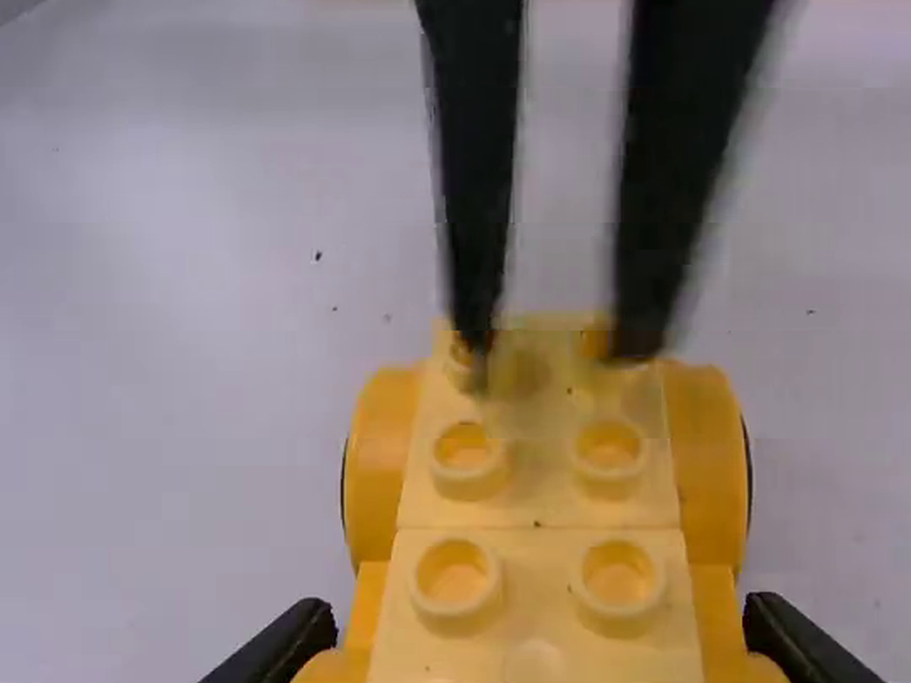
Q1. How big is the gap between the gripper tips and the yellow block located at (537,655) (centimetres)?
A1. 3.1 centimetres

